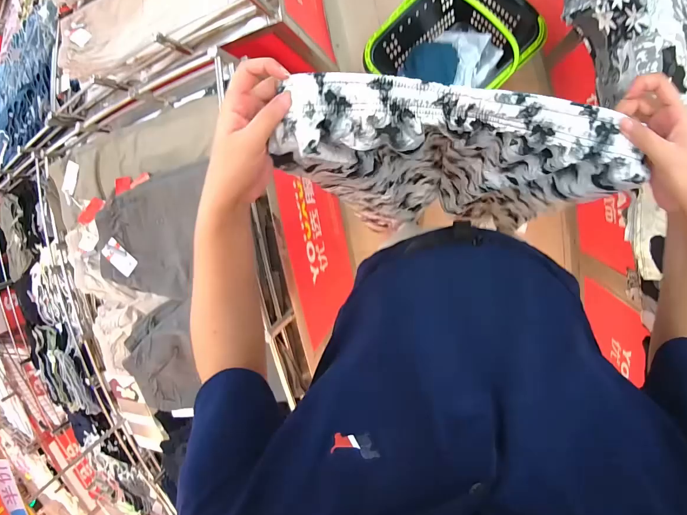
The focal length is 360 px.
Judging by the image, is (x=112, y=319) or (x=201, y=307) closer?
(x=201, y=307)

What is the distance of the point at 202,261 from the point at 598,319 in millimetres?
1388

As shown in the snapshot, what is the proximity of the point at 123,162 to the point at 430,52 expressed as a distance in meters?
1.084

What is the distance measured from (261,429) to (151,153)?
0.788 m

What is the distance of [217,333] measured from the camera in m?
0.351

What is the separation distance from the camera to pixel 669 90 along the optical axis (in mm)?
184

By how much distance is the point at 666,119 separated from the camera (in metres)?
0.198

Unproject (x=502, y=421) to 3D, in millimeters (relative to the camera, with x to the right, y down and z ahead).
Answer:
(100, 108, 201)

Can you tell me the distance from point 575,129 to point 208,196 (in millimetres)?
325

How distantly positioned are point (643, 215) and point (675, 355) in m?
0.476

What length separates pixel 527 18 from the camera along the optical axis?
830 mm

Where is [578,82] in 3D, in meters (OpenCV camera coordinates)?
(0.745, -0.562, 0.885)

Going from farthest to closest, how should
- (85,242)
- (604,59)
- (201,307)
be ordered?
(85,242) > (604,59) > (201,307)

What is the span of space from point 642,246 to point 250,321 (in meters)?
0.744

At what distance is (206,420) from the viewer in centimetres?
28.5

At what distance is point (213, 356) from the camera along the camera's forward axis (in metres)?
0.362

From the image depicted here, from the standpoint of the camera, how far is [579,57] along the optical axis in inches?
32.51

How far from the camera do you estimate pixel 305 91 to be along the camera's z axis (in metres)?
0.283

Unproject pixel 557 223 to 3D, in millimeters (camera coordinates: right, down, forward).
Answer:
(899, -138, 1339)

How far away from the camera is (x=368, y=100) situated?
284mm

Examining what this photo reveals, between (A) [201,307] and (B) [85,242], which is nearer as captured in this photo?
(A) [201,307]

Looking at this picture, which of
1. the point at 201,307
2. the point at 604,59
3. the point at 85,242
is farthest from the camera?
the point at 85,242
